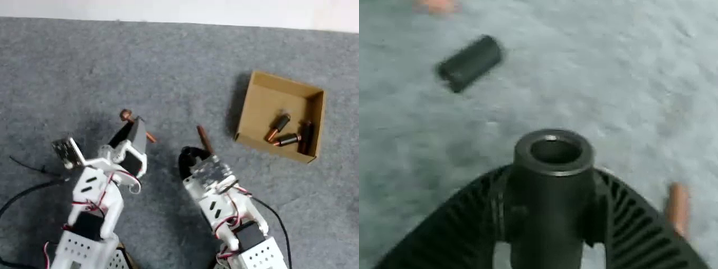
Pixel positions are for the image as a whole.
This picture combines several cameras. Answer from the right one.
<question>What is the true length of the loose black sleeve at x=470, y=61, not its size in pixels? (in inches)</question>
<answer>1.3 inches</answer>
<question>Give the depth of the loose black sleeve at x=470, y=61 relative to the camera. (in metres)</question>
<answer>0.238 metres</answer>
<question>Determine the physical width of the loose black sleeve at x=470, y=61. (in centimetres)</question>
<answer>1.7 centimetres</answer>
